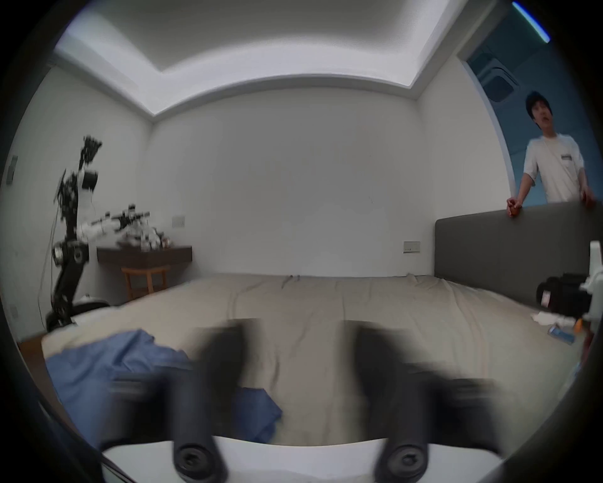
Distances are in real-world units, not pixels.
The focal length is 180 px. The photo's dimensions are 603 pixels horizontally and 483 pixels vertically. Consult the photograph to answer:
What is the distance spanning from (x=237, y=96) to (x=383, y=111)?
1.527 meters

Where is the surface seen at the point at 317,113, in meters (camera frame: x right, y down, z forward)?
(0.151, -1.199, 1.387)

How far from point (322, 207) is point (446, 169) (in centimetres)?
117.0

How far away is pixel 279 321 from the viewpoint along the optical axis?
25.69 inches

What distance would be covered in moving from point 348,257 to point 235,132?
1.551 meters

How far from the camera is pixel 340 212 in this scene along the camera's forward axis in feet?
4.614

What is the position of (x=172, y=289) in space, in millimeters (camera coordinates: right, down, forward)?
(-801, 293, 902)

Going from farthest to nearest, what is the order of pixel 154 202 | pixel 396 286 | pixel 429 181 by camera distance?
pixel 154 202 → pixel 429 181 → pixel 396 286

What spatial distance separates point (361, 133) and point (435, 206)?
95.8cm

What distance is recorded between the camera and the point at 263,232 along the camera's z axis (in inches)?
57.04

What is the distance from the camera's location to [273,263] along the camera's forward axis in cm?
145.2

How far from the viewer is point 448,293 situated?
81.6 cm

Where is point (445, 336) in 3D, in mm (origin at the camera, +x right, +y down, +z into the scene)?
(491, 320, 423)

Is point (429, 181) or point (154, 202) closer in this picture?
point (429, 181)

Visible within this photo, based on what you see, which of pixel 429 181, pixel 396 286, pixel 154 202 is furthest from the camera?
pixel 154 202

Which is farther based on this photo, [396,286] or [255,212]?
[255,212]

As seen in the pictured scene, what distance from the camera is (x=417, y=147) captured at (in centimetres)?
133.3

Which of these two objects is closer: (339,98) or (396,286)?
(396,286)

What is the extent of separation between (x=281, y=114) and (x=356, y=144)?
75.2cm

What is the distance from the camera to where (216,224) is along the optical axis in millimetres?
1474

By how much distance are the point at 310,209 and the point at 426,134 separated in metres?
1.460

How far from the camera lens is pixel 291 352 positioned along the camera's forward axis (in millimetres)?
453

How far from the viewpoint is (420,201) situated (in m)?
1.353
